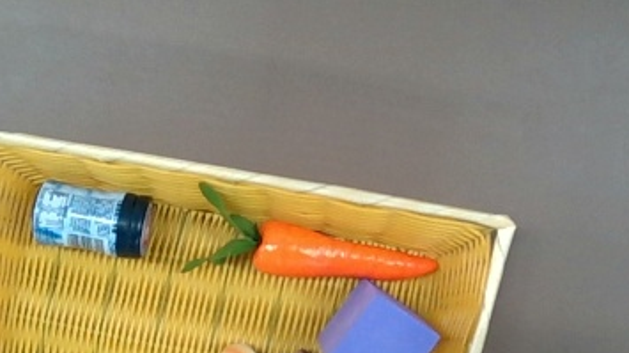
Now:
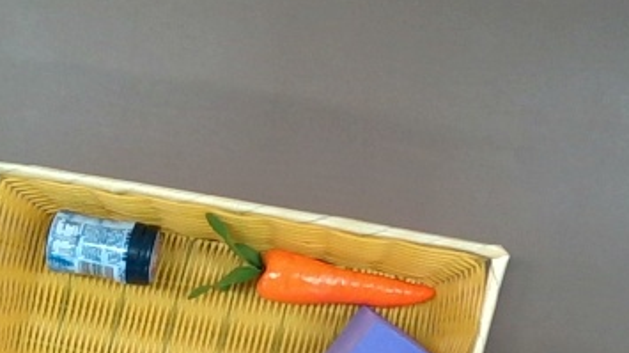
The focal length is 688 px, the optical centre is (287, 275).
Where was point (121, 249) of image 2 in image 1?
[111, 220]
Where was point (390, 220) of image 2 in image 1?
[392, 190]
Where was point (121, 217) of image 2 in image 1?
[110, 187]
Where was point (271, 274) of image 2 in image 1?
[268, 246]
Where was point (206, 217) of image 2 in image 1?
[199, 187]
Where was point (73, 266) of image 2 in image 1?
[62, 239]
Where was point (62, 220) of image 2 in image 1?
[49, 191]
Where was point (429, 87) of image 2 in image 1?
[433, 50]
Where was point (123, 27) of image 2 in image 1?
out of view
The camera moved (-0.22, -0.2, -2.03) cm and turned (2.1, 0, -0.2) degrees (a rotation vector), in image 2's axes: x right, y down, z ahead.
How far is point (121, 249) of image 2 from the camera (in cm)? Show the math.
Match in image 1: (111, 220)
Lens distortion: small
Without the rotation = (111, 220) rotated by (-2.1, 0, 0.2) degrees = (112, 245)
Disparity in x = 112 - 121 = -9 px, too small to triangulate
Depth ≈ 50.9 cm
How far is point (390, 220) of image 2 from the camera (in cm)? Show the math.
Match in image 1: (392, 190)
Lens distortion: small
Without the rotation = (392, 190) rotated by (-2.1, 0, 0.2) degrees = (392, 216)
Disparity in y = 216 - 220 = -4 px, too small to triangulate
Depth ≈ 56.3 cm
